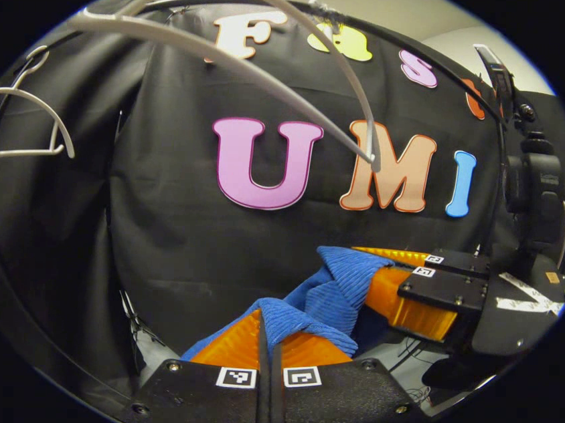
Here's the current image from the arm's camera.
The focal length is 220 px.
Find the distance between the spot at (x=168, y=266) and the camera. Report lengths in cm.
I'd say 54.3 centimetres.
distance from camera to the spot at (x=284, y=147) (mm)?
It's 549 millimetres away.
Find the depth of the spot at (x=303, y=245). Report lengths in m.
Estimated at 0.575 metres.
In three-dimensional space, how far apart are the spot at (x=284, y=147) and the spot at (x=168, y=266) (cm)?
Straight line: 50.9 centimetres.
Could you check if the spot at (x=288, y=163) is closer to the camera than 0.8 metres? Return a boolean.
true
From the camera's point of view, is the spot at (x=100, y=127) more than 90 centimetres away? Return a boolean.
false
